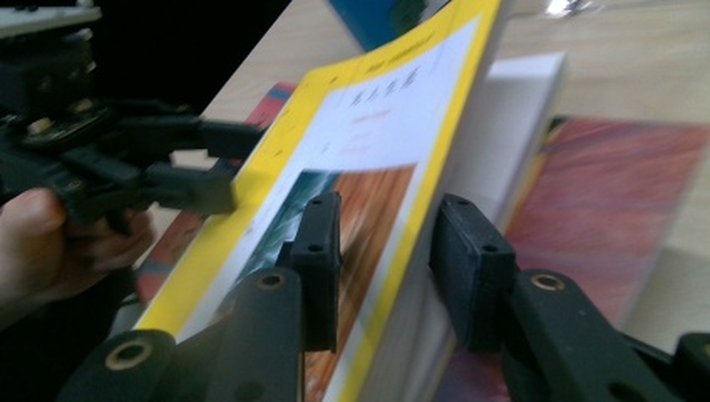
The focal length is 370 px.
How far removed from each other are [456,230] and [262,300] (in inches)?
1.66

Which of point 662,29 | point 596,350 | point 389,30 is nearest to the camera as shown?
point 596,350

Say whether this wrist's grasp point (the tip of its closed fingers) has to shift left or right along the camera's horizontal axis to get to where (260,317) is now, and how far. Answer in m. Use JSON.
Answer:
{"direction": "left", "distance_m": 0.024}

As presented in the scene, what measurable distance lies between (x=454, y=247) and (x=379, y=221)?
0.034 meters

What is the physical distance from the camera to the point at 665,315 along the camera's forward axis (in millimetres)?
124

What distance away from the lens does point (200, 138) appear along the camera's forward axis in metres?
0.218

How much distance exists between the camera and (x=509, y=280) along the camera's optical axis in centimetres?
7.0

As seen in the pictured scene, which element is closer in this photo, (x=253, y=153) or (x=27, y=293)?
(x=253, y=153)

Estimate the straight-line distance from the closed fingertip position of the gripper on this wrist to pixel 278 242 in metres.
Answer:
0.046

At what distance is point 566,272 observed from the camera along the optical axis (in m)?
0.096

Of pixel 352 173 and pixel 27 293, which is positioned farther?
pixel 27 293

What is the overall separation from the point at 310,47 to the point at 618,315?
40.5cm

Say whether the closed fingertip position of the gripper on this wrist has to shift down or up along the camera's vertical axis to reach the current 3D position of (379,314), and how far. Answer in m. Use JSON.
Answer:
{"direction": "down", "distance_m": 0.023}

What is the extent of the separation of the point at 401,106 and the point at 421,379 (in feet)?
0.298

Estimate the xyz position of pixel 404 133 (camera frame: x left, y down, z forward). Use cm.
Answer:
(-1.7, -2.3, 12.5)

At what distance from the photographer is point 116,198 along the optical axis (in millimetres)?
168

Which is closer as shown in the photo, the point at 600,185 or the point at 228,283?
the point at 600,185

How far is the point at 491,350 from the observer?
75 mm

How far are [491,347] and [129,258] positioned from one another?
239 millimetres

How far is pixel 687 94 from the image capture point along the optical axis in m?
0.158

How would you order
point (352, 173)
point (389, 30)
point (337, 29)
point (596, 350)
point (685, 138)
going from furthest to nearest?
point (337, 29) > point (389, 30) > point (352, 173) > point (685, 138) > point (596, 350)

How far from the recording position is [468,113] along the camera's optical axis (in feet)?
0.359

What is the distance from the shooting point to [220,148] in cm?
21.7

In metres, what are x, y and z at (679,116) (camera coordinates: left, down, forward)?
(-0.140, -0.036, 0.156)

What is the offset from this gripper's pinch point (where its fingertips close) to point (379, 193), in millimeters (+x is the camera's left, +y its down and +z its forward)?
(1, -9, 7)

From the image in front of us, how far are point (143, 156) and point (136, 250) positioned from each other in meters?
0.063

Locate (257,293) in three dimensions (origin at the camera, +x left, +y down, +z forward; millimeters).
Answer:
(17, 16, 63)
